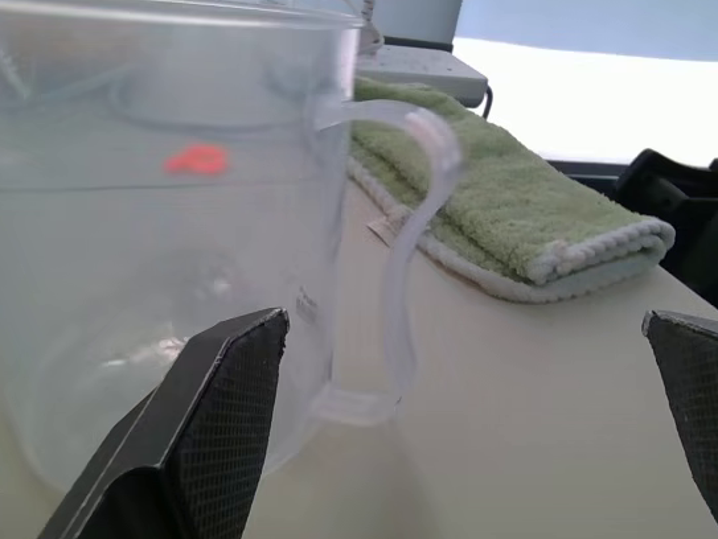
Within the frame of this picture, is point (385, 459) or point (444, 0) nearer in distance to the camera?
point (385, 459)

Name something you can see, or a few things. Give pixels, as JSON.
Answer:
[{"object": "clear beaker", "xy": [147, 231]}]

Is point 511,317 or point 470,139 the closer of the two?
point 511,317

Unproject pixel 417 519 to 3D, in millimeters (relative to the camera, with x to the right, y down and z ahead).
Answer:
(16, 71, 145)

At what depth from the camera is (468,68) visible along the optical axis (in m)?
0.540

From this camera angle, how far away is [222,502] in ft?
0.226

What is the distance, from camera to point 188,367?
0.235ft

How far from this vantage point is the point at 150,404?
0.065 m

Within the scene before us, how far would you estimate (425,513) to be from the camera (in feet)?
0.482

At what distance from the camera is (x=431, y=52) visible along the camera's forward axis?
52.6 cm

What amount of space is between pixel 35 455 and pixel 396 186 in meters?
0.217

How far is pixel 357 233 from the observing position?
0.269 m

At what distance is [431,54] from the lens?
1.708ft

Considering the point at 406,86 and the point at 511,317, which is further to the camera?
the point at 406,86

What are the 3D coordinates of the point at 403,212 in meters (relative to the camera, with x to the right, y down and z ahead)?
(0.024, -0.030, 0.281)

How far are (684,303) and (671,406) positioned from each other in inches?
8.62

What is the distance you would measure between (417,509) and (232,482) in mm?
92
